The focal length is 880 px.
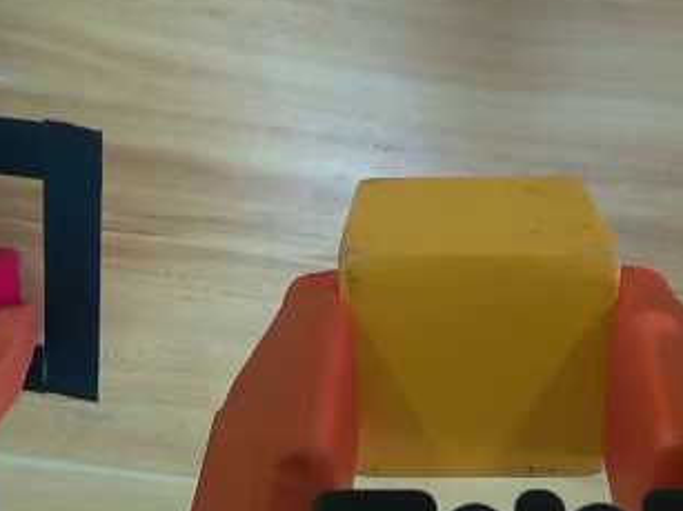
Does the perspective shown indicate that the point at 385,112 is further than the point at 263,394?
Yes

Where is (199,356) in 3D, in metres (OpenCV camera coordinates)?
(-0.050, 0.037, 0.322)

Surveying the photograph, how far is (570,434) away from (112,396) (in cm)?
23.2

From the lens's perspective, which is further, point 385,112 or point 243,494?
point 385,112

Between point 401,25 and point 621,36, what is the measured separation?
0.069m

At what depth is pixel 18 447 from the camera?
1.132 feet

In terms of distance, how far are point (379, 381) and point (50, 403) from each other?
234mm

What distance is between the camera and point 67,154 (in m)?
0.303

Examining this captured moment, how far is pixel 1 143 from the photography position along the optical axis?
1.001ft

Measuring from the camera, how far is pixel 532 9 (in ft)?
0.876

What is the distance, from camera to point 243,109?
290 millimetres

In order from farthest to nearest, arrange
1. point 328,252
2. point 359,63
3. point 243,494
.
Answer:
1. point 328,252
2. point 359,63
3. point 243,494

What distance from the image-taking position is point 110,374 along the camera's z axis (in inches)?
12.97

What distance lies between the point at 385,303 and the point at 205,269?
189 mm

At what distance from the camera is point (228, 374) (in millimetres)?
324

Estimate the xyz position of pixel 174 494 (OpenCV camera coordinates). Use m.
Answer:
(-0.063, 0.092, 0.344)

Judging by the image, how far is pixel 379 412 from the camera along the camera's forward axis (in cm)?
13.8

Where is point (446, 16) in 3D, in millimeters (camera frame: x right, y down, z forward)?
(33, -75, 272)

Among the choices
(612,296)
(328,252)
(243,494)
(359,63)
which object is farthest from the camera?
(328,252)

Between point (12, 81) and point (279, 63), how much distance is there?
89 mm

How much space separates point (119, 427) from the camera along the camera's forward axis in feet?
1.105

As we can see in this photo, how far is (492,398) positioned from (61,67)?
0.213 metres

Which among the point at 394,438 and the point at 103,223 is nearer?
the point at 394,438
